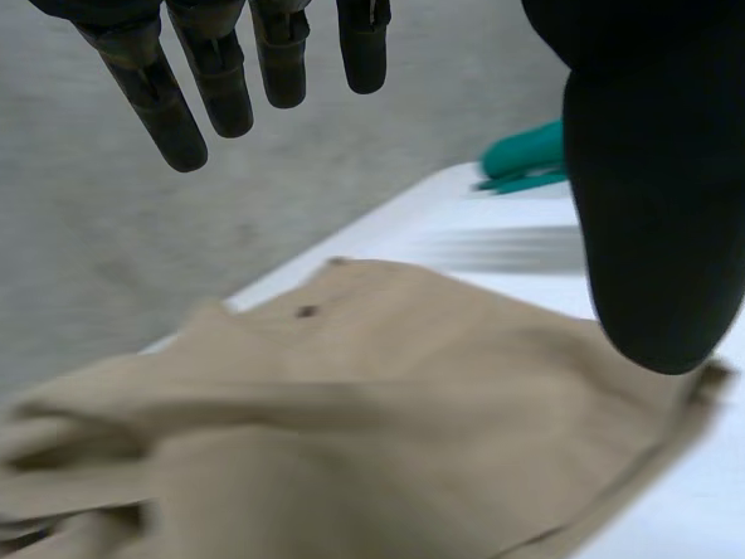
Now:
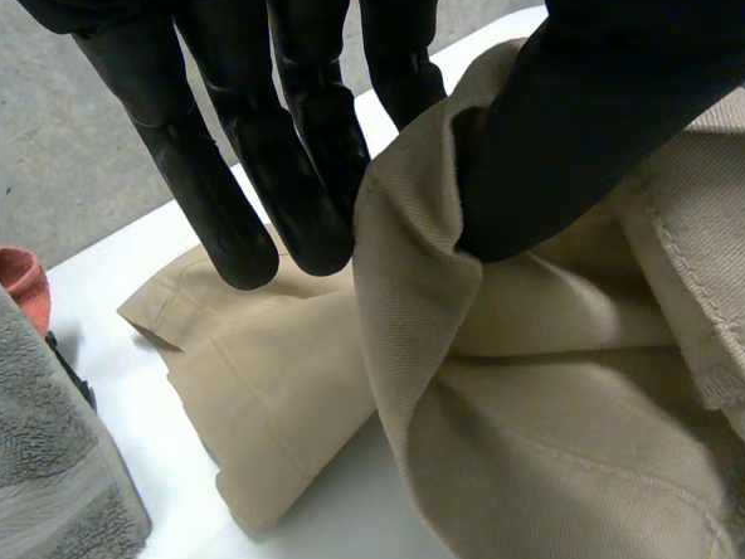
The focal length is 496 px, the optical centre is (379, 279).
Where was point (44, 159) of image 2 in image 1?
out of view
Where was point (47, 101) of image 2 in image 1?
out of view
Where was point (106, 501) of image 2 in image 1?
out of view
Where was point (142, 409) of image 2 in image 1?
out of view
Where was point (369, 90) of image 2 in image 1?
[309, 249]
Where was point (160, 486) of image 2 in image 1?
out of view
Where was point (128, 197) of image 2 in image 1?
[40, 383]
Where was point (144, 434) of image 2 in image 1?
out of view
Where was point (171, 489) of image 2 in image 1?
out of view
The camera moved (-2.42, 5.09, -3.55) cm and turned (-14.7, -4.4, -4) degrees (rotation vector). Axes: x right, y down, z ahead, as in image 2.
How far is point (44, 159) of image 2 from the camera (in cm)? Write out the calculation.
Match in image 1: out of view, so can't triangulate
Depth by eye ≈ 58.1 cm
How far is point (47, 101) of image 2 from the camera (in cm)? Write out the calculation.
Match in image 1: out of view, so can't triangulate
Depth by eye ≈ 56.7 cm
